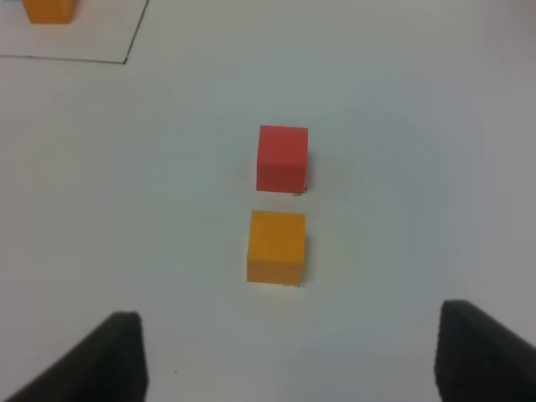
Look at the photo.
I want to know how far the red block at (283, 146) is from the orange block at (276, 251). In cm, please. Reply in plain English.
Answer:
Around 9.7 centimeters, point to point.
How wide is the red block at (283, 146) where the fingers would close on it (cm)? Reply in plain English.
Answer:
roughly 3.9 centimeters
Can you estimate how long the red block at (283, 146) is (cm)? Reply in plain English.
Answer:
It comes to about 5.5 centimeters.
Can I get the width of the orange block at (276, 251) (cm)? Reply in plain English.
Answer:
Close to 4.0 centimeters.
What's the distance from my viewpoint to the red block at (283, 146) (cm)? Reply in plain English.
Answer:
Its depth is about 41.7 centimeters.
